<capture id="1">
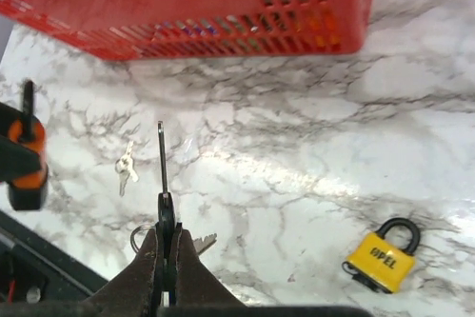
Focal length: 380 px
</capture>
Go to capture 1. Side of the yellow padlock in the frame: right.
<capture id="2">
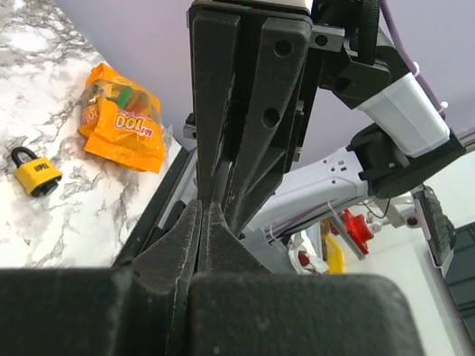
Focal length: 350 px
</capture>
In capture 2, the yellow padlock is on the left.
